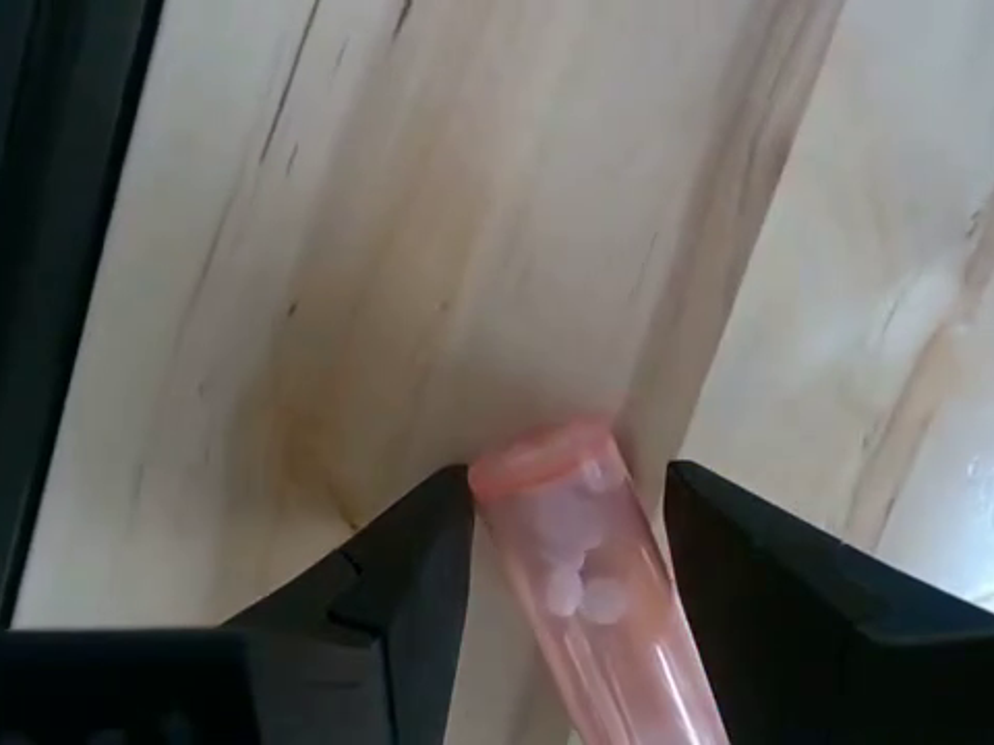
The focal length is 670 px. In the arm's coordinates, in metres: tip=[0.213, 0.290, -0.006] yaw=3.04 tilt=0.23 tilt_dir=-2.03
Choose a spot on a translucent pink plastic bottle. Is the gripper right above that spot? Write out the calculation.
Translucent pink plastic bottle: pixel (589, 586)
Going straight down, the gripper lands at: (580, 488)
Gap right in the image ≈ 0.001 m
Gap up in the image ≈ -0.015 m
Image right, in the arm's axes = (cos(yaw), sin(yaw)) = (cos(3.04), sin(3.04)) = (-0.995, 0.101)
Image up, in the arm's axes = (-sin(yaw), cos(yaw)) = (-0.101, -0.995)
Move = gap right × image right + gap up × image up = 0.001 × (-0.995, 0.101) + (-0.015) × (-0.101, -0.995) = (0.001, 0.015) m
Goal = tip + move = (0.213, 0.290) + (0.001, 0.015) = (0.214, 0.305) m
Distance to move = √(0.001² + 0.015²) = 0.015 m
Lined up (within 0.02 m)? 0.015 < 0.02, so yes
